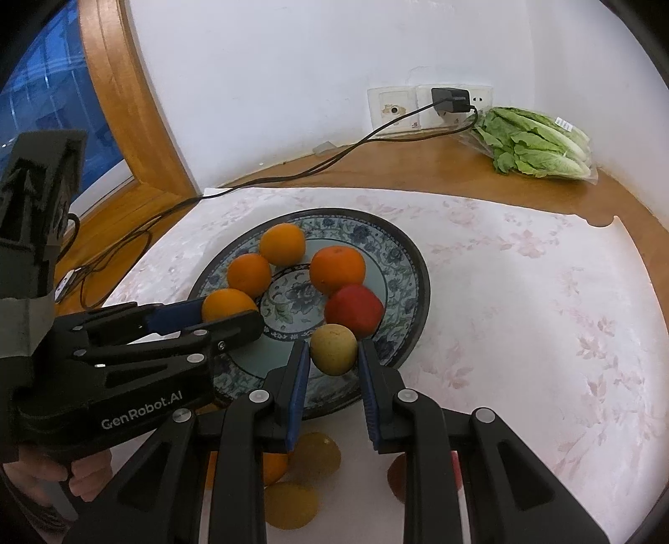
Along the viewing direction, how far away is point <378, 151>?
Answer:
35.4 cm or so.
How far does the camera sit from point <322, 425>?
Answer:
Close to 12.1 cm.
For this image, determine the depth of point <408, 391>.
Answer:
Close to 7.6 cm.
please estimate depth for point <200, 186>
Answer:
It's roughly 39.1 cm from the lens.
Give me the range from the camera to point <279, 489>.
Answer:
Roughly 8.6 cm.
